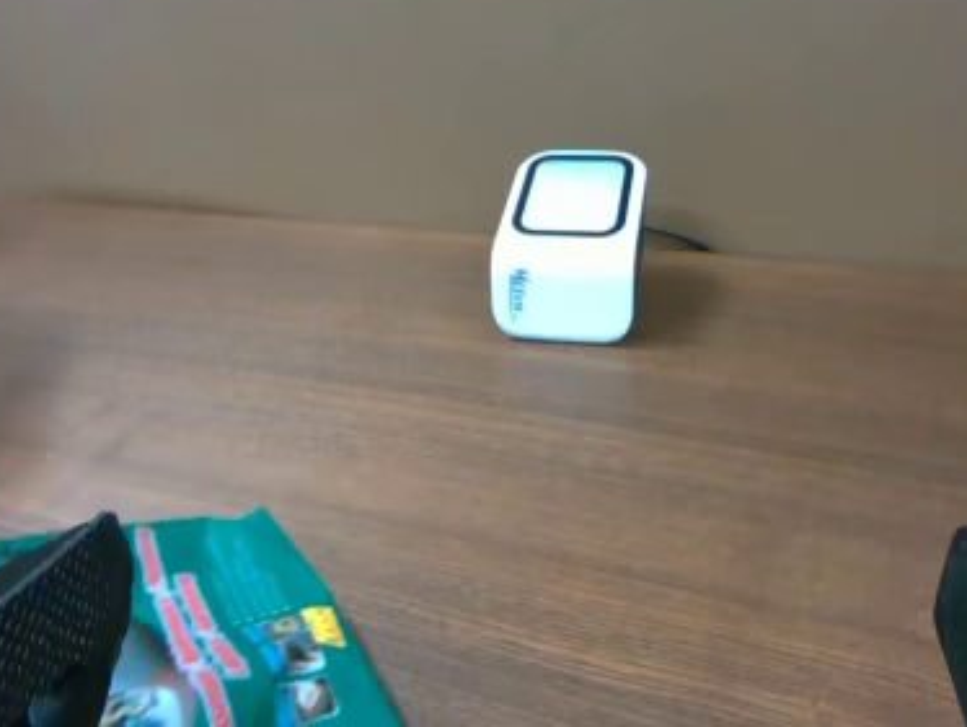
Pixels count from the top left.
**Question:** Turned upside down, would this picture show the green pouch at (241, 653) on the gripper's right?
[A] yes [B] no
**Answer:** [A] yes

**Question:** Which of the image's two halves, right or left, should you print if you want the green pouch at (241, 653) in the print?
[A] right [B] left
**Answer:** [B] left

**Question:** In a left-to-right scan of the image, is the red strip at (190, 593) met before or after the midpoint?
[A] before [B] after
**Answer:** [A] before

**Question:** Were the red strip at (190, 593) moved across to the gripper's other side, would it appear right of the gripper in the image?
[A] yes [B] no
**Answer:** [A] yes

